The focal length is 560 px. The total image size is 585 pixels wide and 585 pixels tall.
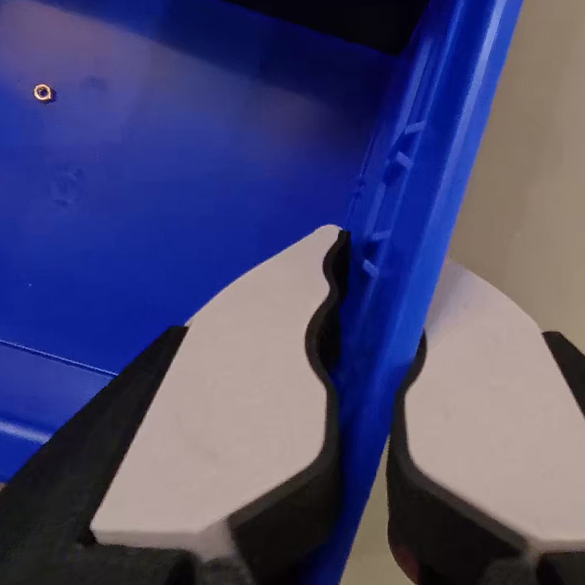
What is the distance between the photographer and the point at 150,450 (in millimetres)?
78

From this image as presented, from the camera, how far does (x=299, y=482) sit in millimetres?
71

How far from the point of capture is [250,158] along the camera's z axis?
187mm

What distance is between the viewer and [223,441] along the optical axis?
0.256 feet

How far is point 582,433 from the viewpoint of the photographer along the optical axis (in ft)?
0.238

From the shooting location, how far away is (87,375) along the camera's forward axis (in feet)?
0.632

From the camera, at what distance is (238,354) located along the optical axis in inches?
3.62
